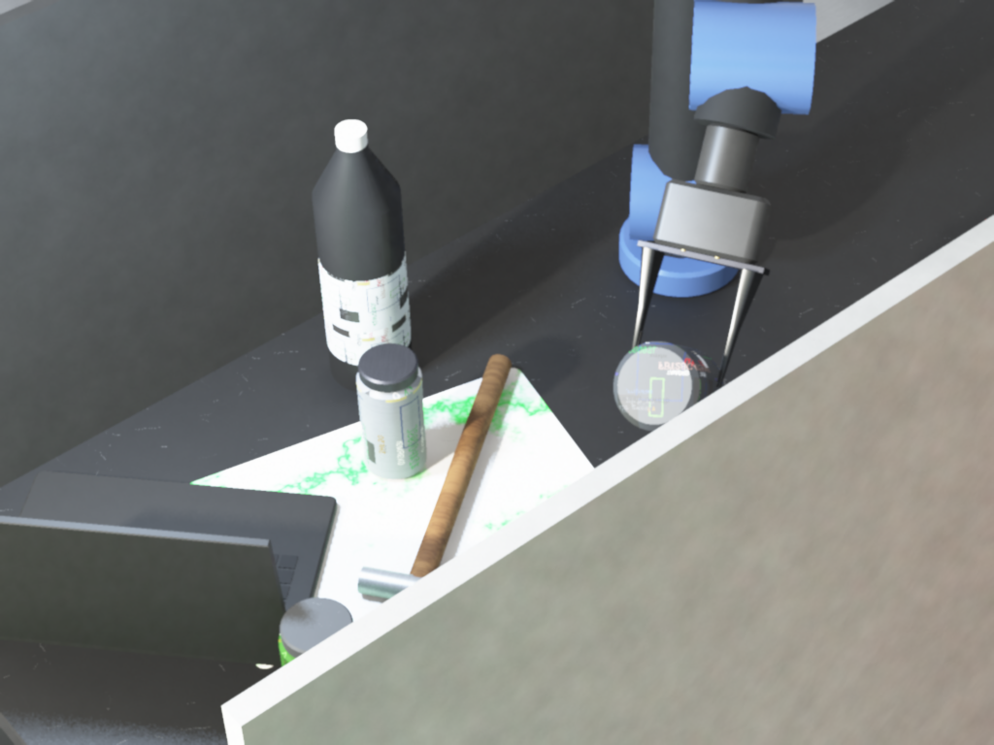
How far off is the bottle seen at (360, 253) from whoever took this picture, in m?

2.02

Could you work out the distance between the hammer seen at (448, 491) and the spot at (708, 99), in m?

0.46

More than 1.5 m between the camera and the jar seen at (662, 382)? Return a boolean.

True

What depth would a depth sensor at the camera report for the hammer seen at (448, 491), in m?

2.01

